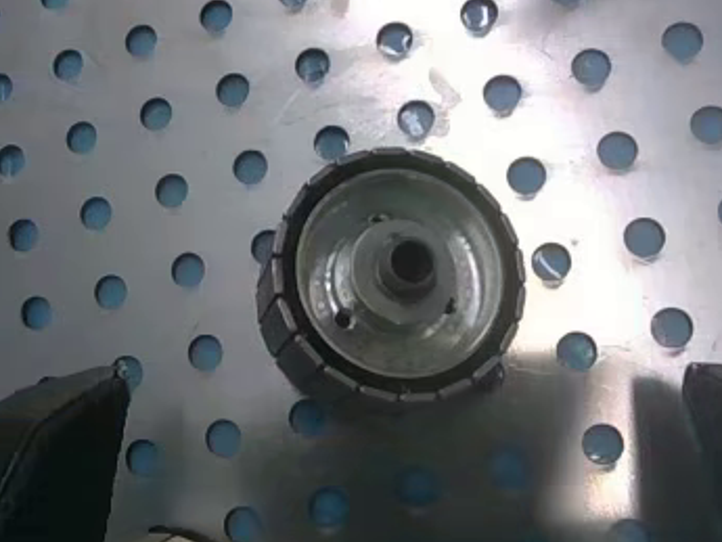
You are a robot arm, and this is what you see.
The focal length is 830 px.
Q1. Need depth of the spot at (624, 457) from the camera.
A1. Roughly 12.4cm from the viewpoint.

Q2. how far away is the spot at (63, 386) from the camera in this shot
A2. Around 9.2cm.

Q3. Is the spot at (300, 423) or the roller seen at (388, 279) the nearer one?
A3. The nearer one is the roller seen at (388, 279).

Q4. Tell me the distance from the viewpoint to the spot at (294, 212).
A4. I'd estimate 11.4cm.

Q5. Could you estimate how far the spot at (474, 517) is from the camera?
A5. It's about 12.5cm away.

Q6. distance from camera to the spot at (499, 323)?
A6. The spot at (499, 323) sits about 11.3cm away.

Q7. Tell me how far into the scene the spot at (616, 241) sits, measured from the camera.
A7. Somewhere near 13.0cm.

